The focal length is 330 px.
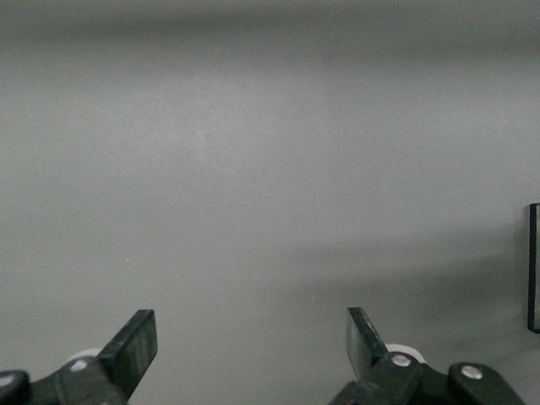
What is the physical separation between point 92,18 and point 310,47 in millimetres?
356

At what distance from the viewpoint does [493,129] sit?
53.5 centimetres

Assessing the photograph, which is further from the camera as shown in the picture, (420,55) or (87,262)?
(87,262)

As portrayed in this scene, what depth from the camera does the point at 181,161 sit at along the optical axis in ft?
1.793

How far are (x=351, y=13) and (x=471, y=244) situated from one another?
433 millimetres

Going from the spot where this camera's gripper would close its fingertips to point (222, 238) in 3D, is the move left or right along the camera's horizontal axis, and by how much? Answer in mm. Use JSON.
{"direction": "left", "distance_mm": 75}

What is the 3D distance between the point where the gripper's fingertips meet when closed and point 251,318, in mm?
431

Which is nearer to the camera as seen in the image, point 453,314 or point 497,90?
point 497,90

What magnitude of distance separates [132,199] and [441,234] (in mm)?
530

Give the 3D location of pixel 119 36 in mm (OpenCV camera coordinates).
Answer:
(-249, -276, 527)

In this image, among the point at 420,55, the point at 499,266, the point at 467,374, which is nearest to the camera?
the point at 467,374

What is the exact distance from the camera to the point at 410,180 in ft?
1.789

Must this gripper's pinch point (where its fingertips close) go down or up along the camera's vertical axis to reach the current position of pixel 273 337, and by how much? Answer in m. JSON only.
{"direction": "down", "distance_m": 0.171}

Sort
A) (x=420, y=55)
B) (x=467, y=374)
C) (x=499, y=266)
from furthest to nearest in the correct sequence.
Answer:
(x=499, y=266)
(x=420, y=55)
(x=467, y=374)

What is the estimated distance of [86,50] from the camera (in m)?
0.530

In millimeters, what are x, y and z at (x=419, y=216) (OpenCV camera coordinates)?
(249, 17, 551)

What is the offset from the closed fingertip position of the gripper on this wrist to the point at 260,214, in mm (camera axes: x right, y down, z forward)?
(-10, -48, 390)

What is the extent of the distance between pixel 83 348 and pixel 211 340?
0.760 feet

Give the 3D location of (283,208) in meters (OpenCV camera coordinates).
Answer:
(0.018, 0.005, 0.552)

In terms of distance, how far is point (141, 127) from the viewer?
1.777 ft

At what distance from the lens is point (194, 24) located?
20.64 inches

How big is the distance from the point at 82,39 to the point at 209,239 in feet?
1.271

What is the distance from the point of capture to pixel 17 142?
0.546 meters

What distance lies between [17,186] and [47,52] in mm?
230

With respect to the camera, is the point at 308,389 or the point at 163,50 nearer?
the point at 163,50

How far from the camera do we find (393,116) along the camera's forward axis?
0.535 m

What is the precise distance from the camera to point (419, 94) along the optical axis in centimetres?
53.1
